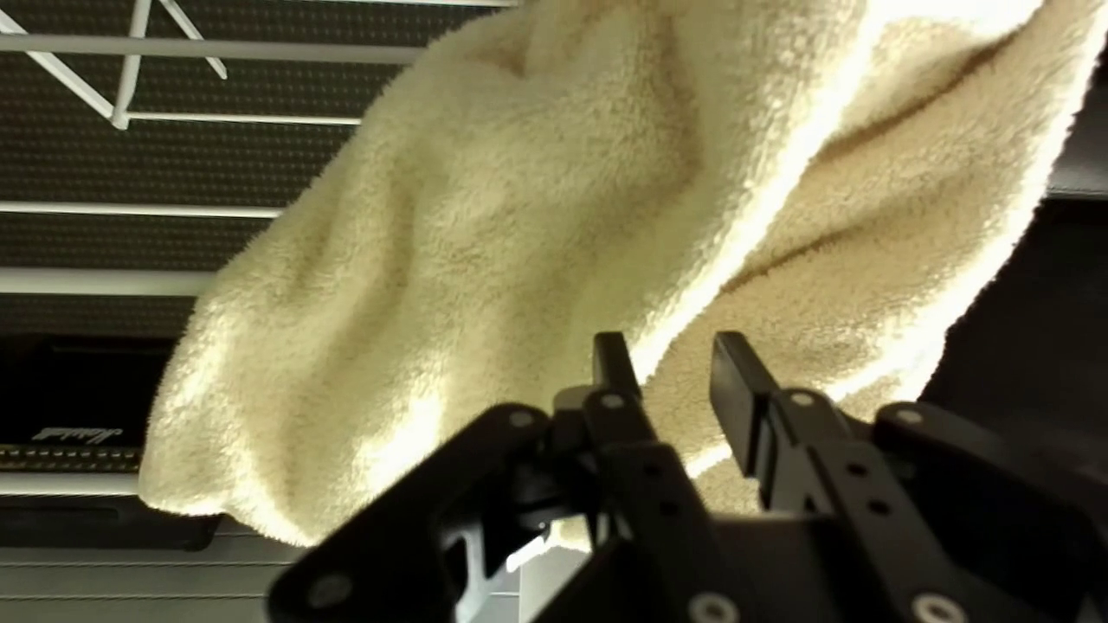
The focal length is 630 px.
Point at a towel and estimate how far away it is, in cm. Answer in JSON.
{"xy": [667, 171], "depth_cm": 16.3}
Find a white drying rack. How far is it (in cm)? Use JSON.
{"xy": [21, 279], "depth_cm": 24.1}
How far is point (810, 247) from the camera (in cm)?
21.3
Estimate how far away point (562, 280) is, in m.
0.194
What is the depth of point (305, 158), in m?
1.234
